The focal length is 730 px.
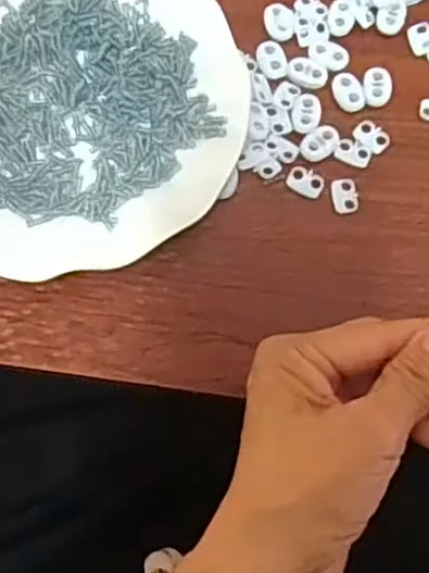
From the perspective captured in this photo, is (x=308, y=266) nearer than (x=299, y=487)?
No

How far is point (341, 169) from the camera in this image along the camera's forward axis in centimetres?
38.9

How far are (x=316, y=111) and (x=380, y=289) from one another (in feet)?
0.33

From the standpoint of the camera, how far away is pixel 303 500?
0.25 m

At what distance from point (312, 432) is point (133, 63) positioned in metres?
0.23

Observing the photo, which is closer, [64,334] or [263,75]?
[64,334]

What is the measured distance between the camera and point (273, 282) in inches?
14.65

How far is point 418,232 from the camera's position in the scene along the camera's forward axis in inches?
15.06

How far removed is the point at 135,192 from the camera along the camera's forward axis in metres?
0.37

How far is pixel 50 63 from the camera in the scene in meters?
0.39

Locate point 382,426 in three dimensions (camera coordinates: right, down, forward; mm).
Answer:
(58, 48, 257)

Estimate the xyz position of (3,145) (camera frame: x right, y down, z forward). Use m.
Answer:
(-0.109, -0.073, 0.373)

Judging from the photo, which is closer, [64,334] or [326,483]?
[326,483]

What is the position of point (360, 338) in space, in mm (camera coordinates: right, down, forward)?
(55, 20, 283)

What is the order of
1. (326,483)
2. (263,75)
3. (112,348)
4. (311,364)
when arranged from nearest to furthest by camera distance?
(326,483) → (311,364) → (112,348) → (263,75)

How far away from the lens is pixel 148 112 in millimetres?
382

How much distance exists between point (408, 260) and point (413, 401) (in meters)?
0.13

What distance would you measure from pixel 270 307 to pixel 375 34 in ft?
0.55

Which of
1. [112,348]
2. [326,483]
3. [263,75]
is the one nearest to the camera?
[326,483]

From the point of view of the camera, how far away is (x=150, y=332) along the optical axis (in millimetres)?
360

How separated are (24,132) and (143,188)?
72 mm

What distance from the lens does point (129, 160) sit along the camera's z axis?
0.38 m

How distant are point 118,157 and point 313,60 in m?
0.12
